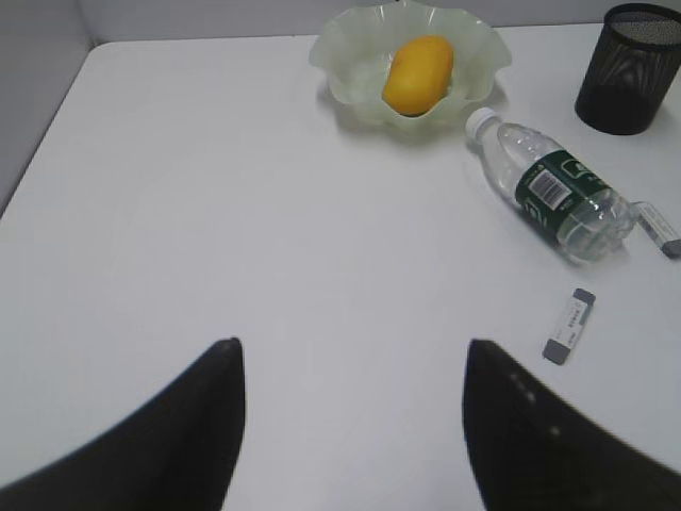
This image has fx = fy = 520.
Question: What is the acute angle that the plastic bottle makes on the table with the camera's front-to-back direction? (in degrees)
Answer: 28

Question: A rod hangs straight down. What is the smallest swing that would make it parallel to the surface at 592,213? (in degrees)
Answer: 55

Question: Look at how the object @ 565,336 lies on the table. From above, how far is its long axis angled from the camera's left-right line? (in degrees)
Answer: 54

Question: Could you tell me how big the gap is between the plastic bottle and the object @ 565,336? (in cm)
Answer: 2.7

